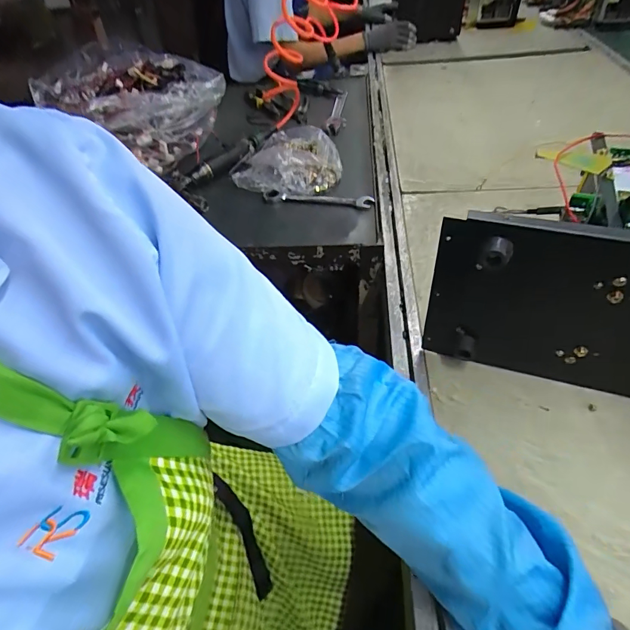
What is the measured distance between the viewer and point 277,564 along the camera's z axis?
19.82 inches

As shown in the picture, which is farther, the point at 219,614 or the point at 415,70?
the point at 415,70

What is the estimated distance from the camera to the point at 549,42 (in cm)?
116.9

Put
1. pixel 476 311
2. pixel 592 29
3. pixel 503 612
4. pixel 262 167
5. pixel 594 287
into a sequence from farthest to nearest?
pixel 592 29 > pixel 262 167 > pixel 476 311 > pixel 594 287 > pixel 503 612

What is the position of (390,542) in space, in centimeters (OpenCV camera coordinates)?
(5.8, 17.4, 31.3)

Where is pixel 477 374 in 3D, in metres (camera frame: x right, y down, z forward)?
(0.195, 0.071, 0.490)

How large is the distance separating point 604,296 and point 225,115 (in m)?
0.98

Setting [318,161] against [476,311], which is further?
[318,161]

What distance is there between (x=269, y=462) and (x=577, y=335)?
1.343 ft

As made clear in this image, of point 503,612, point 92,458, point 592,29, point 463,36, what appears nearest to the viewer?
point 92,458

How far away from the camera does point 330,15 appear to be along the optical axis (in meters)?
1.28

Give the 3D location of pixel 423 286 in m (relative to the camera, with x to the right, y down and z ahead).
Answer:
(0.161, -0.043, 0.606)

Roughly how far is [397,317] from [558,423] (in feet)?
0.73

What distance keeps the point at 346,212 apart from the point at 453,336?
339 mm

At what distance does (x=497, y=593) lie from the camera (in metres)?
0.26

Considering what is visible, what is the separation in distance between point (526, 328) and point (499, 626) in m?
0.27

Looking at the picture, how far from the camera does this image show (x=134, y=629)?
20.4cm

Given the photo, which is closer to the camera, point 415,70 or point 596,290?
point 596,290

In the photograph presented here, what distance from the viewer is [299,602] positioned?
20.22 inches

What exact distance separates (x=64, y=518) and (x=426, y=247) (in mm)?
606

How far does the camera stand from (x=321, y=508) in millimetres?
546

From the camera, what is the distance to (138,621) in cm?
20.6

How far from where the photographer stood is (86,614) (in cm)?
18.6
